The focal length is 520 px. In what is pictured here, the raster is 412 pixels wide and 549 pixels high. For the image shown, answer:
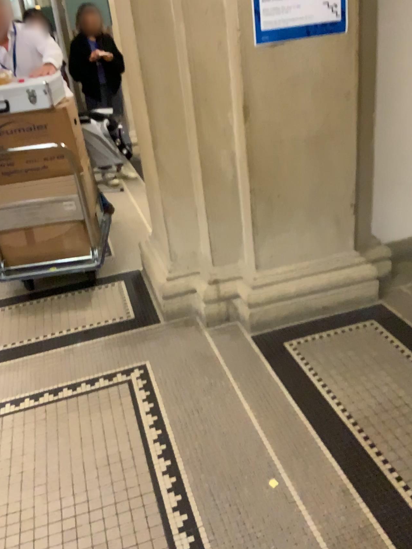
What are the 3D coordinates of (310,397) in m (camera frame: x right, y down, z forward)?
(0.42, 0.50, 2.12)

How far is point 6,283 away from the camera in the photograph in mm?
3225

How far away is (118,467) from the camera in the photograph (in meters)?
1.90

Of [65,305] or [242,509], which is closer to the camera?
[242,509]

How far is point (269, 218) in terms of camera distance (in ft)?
8.09

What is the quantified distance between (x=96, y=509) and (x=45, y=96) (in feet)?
6.67

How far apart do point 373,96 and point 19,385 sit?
2.23 m

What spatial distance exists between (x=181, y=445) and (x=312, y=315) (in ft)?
3.35

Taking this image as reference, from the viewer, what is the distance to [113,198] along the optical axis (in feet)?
12.6

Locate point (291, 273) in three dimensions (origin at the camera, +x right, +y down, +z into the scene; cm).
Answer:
(42, 0, 259)

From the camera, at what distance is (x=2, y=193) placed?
2.85 m

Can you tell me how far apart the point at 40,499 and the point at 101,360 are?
2.57 ft

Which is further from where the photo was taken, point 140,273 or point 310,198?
point 140,273

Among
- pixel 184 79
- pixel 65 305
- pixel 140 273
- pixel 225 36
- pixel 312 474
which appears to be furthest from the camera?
pixel 140 273

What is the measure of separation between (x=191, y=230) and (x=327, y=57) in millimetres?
1018

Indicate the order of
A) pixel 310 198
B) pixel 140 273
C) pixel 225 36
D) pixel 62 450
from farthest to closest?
pixel 140 273
pixel 310 198
pixel 225 36
pixel 62 450

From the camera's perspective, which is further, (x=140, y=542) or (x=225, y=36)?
(x=225, y=36)

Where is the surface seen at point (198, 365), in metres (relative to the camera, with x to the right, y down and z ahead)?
(-0.03, 0.42, 2.40)

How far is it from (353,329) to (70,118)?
72.8 inches

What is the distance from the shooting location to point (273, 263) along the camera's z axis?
2586 millimetres

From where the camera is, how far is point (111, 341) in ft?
8.73

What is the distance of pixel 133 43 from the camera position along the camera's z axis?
227 cm

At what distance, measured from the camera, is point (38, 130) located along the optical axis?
2.75m
